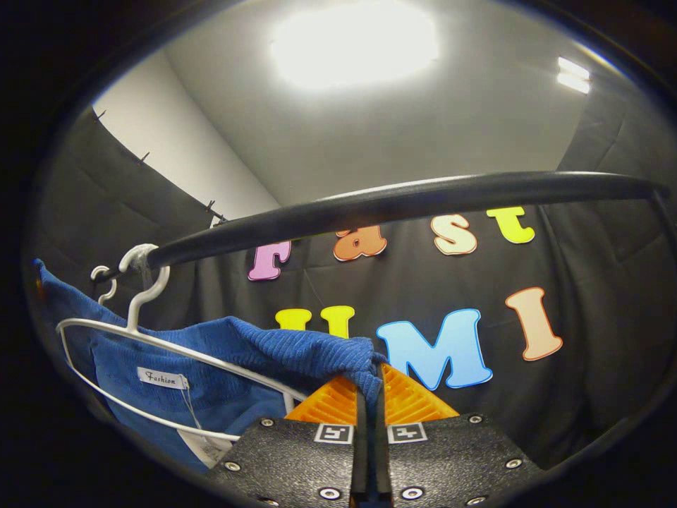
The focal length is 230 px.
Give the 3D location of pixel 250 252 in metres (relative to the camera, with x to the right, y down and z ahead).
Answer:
(-0.455, -0.008, 1.106)

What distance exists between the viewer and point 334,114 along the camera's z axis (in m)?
1.681

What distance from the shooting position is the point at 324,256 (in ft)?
3.221

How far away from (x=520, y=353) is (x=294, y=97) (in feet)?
7.916

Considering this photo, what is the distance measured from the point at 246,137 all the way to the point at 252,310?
6.742ft

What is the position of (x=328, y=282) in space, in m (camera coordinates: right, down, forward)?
(-0.040, 0.130, 0.902)

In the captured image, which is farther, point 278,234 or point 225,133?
point 225,133

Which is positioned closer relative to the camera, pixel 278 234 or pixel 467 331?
pixel 278 234

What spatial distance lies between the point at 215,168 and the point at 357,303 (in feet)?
7.082

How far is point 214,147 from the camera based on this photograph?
6.149ft

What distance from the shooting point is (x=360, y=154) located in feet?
6.937

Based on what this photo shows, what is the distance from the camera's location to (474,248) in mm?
776

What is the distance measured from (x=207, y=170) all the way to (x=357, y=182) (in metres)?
1.678

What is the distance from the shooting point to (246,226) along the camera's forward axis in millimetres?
108

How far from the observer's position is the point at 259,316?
901 millimetres

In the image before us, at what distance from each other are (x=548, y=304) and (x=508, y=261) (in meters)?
0.256

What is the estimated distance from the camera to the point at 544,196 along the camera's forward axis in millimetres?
68

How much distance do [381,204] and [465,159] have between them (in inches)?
100.36

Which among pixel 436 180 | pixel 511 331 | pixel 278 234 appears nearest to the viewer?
pixel 436 180

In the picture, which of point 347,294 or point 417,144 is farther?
point 417,144

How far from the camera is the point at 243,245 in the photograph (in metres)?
0.112

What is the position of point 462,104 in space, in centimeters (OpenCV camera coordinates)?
(103.1, -154.6, 135.2)

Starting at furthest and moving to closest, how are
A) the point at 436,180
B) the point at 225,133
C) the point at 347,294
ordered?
the point at 225,133 → the point at 347,294 → the point at 436,180
